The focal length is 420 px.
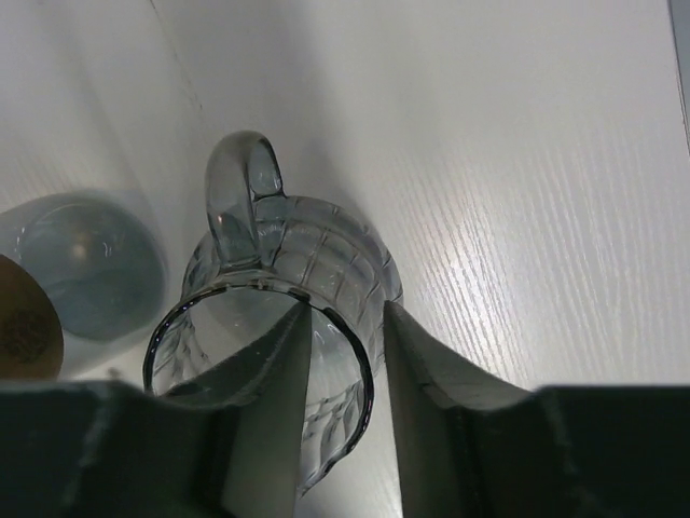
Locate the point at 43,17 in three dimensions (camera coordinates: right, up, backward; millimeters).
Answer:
(-146, 116, -199)

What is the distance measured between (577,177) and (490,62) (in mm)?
72

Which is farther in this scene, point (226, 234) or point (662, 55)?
point (662, 55)

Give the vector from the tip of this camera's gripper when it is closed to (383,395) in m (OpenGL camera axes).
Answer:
(0.020, -0.060, -0.095)

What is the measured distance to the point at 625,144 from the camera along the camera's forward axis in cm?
20.7

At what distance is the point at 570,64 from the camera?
0.199 meters

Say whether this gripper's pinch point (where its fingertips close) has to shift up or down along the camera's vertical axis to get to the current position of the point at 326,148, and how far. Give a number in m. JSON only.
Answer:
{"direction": "up", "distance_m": 0.074}

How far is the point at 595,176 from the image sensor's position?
0.211 metres

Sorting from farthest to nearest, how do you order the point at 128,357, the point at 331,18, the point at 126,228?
the point at 128,357
the point at 126,228
the point at 331,18

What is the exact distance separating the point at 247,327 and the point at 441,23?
0.182 m

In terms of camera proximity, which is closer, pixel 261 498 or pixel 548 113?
pixel 261 498

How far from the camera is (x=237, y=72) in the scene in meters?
0.203

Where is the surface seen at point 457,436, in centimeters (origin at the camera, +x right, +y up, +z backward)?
(1.2, -2.0, -4.8)

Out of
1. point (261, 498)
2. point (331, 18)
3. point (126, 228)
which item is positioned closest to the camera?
point (261, 498)

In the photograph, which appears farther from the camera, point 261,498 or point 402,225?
point 402,225

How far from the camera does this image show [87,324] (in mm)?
231

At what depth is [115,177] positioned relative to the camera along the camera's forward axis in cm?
21.6

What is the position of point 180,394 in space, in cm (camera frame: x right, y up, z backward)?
(-2.9, -2.2, -7.1)

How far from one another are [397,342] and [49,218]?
0.695 feet

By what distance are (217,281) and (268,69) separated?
117 mm

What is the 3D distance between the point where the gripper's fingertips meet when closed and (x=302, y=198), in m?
0.085

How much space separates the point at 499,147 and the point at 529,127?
1.7cm

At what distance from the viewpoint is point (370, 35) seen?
198mm

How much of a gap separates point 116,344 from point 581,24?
0.292 meters

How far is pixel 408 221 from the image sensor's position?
8.62 inches

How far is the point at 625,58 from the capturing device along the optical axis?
19.8 cm

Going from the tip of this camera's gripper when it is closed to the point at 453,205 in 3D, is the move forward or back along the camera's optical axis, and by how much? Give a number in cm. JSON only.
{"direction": "forward", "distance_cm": 6.7}
